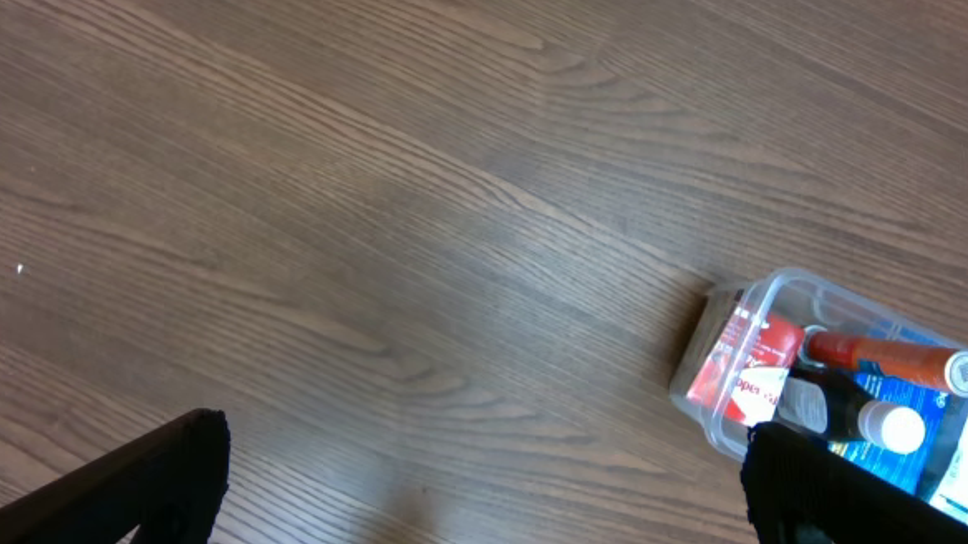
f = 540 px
(1) What forward advance puts the fingertips level with the white cap seen at (889, 422)?
1: 1.8in
2: 3.7in
3: 7.4in
Solution: 3
(2) How far does the white cap seen at (889, 422) sit to either side of the jaws?
1: right 10.2in
2: left 10.2in
Solution: 1
